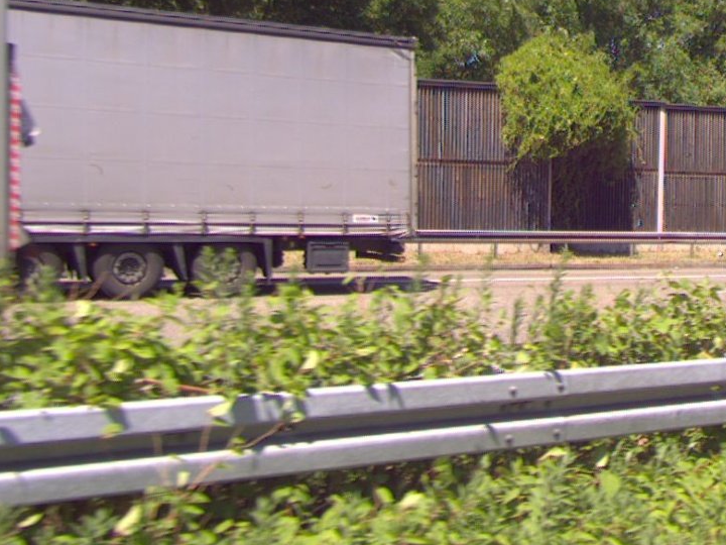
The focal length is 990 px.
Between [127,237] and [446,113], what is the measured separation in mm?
9523

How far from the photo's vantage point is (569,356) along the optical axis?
449cm

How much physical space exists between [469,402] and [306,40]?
476cm

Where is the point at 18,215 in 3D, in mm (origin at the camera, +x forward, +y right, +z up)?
(7645, -2335, 400)

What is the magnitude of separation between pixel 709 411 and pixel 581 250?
21.4m

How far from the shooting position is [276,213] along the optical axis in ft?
26.9

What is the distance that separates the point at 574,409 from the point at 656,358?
0.81 m

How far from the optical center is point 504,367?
4103mm

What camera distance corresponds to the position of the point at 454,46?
16.5 meters

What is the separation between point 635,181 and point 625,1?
5.90 meters

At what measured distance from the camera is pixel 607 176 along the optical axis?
27135mm

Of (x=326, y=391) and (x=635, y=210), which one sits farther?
(x=635, y=210)

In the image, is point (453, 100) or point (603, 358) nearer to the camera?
point (603, 358)

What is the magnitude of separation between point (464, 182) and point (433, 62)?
199 cm

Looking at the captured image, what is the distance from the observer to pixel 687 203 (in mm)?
28285

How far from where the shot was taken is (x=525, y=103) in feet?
81.5

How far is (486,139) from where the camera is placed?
16798 millimetres

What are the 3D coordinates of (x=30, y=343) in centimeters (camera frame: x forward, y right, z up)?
(381, -111, -23)

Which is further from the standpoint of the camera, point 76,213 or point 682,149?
point 682,149

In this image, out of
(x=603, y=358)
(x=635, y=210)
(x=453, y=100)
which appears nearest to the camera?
(x=603, y=358)

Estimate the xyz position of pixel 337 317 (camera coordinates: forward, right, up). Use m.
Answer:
(4.01, -0.09, -0.17)

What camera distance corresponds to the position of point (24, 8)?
24.7 feet

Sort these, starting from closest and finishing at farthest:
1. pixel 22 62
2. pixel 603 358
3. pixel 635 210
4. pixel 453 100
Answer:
pixel 603 358 < pixel 22 62 < pixel 453 100 < pixel 635 210
